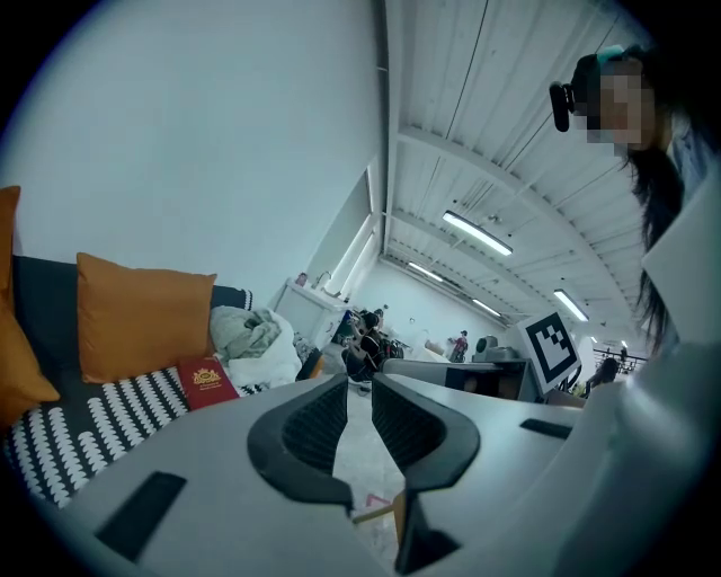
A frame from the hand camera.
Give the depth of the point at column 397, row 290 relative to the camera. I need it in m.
4.740 m.
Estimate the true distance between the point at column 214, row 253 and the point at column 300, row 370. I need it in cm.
78.6 cm.
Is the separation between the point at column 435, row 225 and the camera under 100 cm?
No.
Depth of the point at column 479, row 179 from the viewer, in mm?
1615 mm.
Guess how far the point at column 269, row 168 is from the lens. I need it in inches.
29.7 in.
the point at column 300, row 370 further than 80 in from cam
No.
